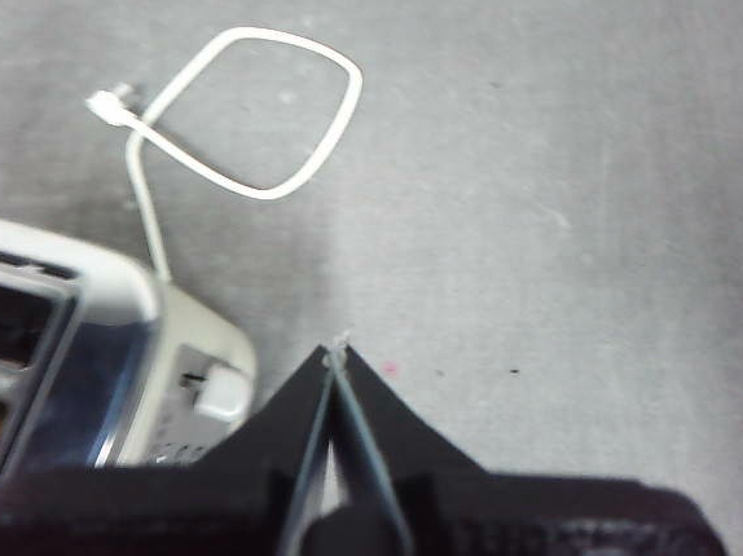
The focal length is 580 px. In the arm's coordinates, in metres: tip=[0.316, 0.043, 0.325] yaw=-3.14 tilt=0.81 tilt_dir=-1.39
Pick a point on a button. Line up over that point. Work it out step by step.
Button: at (221, 391)
Going straight down, the gripper lands at: (421, 460)
Offset right in the image ≈ -0.092 m
Offset up in the image ≈ 0.023 m
Image right, in the arm's axes = (cos(yaw), sin(yaw)) = (cos(-3.14), sin(-3.14)) = (-1.000, -0.002)
Image up, in the arm's axes = (-sin(yaw), cos(yaw)) = (0.002, -1.000)
Move = offset right * image right + offset up * image up = -0.092 * (-1.000, -0.002) + 0.023 * (0.002, -1.000) = (0.092, -0.023) m
New position = tip + move = (0.316, 0.043) + (0.092, -0.023) = (0.408, 0.020) m
Distance to move = sqrt(0.092^2 + (-0.023)^2) = 0.095 m
Lined up before the move (within 0.02 m)? 0.095 >= 0.02, so no
